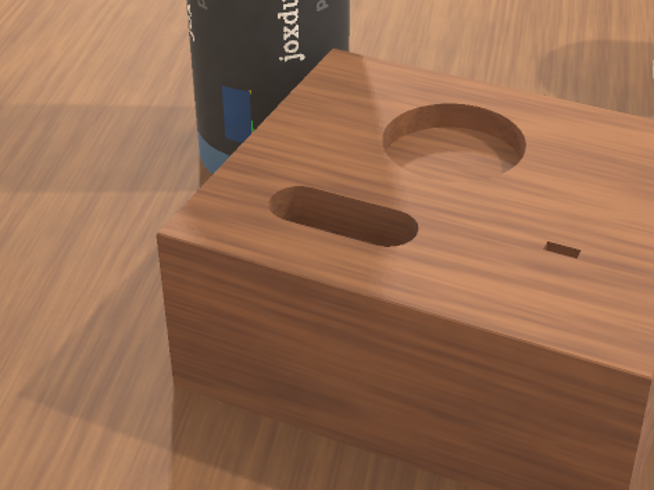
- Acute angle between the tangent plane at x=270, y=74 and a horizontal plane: 90°
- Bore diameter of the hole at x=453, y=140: 2.0 in
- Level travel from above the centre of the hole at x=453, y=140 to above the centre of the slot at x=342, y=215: 2.3 in
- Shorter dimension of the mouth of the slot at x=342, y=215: 0.8 in
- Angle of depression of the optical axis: 38°
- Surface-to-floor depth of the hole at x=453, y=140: 0.4 in
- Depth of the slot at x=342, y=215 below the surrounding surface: 0.6 in
